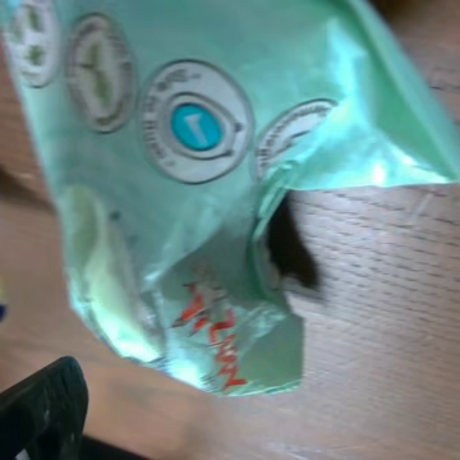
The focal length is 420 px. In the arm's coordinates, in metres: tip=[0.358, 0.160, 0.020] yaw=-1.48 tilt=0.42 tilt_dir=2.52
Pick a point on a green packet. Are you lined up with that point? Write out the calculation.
Green packet: at (207, 104)
Going straight down, the gripper lands at: (313, 278)
Gap right in the picture ≈ -0.008 m
Gap up in the picture ≈ 0.067 m
Picture right, in the arm's axes = (cos(yaw), sin(yaw)) = (cos(-1.48), sin(-1.48)) = (0.091, -0.996)
Picture up, in the arm's axes = (-sin(yaw), cos(yaw)) = (0.996, 0.091)
Move = gap right × picture right + gap up × picture up = -0.008 × (0.091, -0.996) + 0.067 × (0.996, 0.091) = (0.066, 0.014) m
Target = tip + move = (0.358, 0.160) + (0.066, 0.014) = (0.424, 0.174) m
Length of the move = √(0.066² + 0.014²) = 0.067 m
Lined up (within 0.02 m)? 0.067 ≥ 0.02, so no
